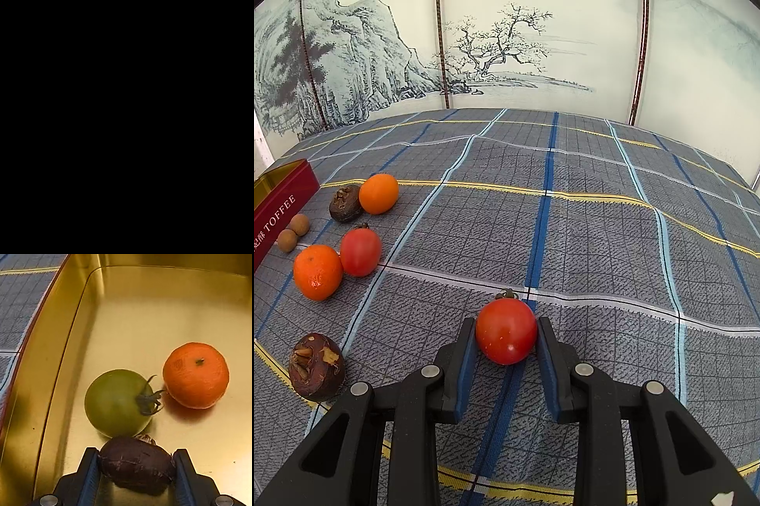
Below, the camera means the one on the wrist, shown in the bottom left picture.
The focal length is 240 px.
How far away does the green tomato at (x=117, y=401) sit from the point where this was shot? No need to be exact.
5 inches
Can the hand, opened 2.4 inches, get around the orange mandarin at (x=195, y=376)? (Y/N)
Y
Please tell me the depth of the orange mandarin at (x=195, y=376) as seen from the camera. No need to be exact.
5 inches
